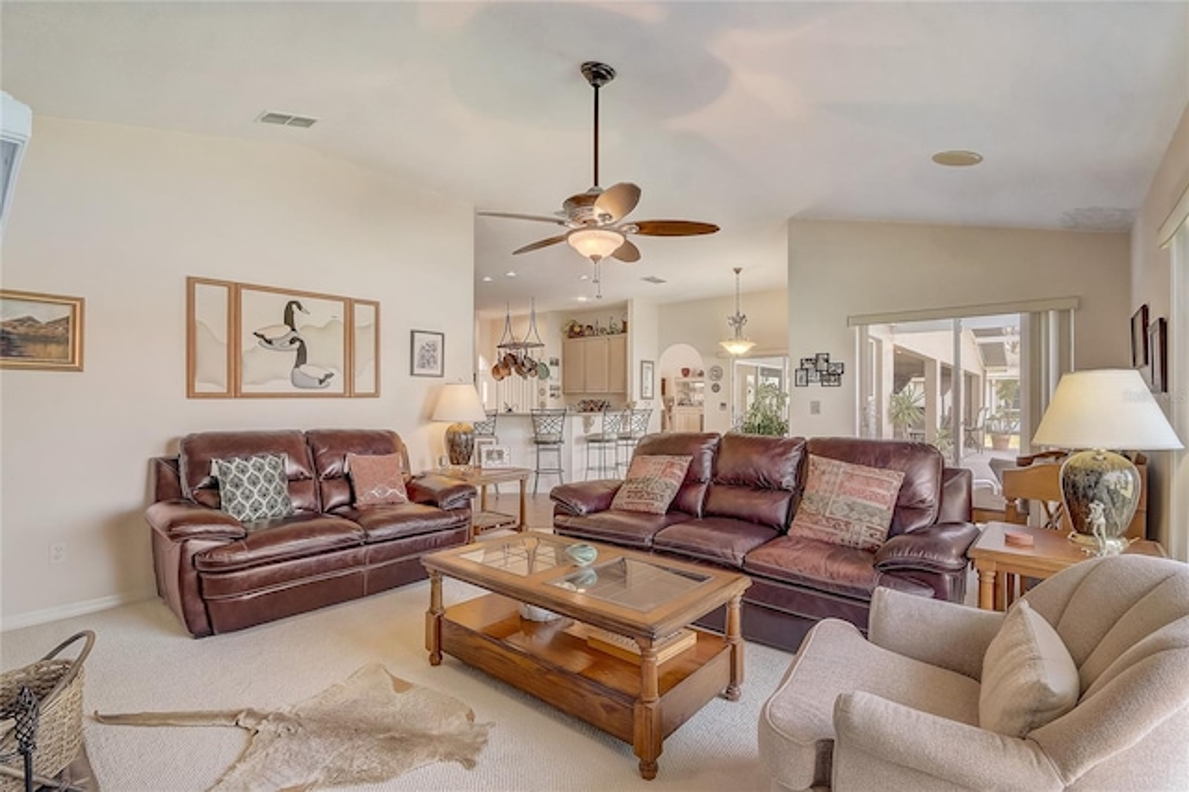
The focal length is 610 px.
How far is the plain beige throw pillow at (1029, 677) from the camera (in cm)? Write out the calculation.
Edges: (1024, 598), (1024, 738)
Real size ≈ 31.9 cm
Size in pixels = 738 − 598 = 140 px
Depth = focal length × real size ÷ size in pixels = 610 × 31.9 ÷ 140 = 139.0 cm
